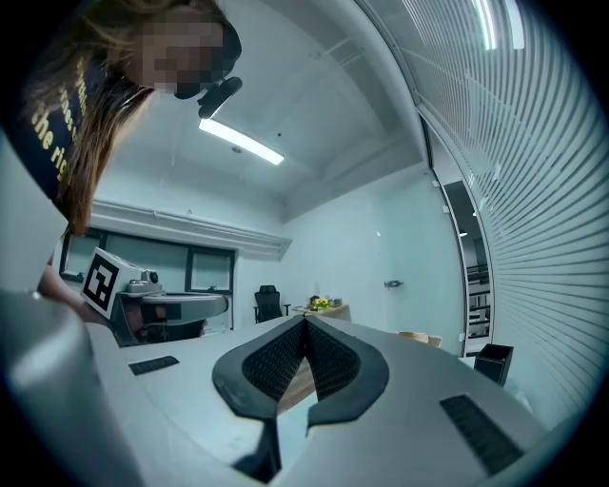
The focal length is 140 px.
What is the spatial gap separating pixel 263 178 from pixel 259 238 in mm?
1391

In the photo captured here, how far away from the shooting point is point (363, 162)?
2.25 m

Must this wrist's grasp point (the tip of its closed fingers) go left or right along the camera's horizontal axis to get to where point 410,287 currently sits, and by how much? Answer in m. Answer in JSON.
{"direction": "right", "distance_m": 1.233}

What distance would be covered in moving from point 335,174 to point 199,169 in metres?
2.76

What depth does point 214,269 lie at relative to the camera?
2.65 metres

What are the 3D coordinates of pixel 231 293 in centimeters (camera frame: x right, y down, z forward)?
(-157.9, 103.7, 276.6)

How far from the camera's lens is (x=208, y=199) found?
8.073 ft

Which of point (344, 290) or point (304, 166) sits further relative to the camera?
point (304, 166)

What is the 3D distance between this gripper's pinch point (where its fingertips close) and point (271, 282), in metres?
3.37

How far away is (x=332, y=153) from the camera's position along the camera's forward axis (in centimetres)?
259.3

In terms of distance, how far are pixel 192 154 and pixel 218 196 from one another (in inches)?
38.59

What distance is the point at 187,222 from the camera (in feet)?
6.39

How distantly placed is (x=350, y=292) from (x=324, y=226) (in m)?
1.25

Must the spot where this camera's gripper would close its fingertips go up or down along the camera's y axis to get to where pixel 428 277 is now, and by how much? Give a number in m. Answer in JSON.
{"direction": "down", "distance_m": 0.313}

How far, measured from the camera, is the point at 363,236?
2030mm

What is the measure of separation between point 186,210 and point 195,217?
0.44m

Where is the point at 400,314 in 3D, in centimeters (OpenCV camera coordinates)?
(114.1, 84.9, 146.8)

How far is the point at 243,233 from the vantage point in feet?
8.60

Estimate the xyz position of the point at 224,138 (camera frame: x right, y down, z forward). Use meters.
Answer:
(-1.050, -1.361, 1.445)

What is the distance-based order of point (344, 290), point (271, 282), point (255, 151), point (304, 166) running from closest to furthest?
point (255, 151) → point (344, 290) → point (304, 166) → point (271, 282)

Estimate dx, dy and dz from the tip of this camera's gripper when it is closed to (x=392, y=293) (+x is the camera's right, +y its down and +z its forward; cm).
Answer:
(108.3, 55.7, 148.2)

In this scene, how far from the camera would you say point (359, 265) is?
2006 millimetres

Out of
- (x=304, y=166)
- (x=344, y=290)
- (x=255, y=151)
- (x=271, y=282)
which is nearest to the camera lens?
(x=255, y=151)

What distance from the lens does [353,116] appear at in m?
1.83

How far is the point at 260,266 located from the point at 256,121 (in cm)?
280.1

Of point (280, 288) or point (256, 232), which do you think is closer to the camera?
point (256, 232)

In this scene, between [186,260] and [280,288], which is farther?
[280,288]
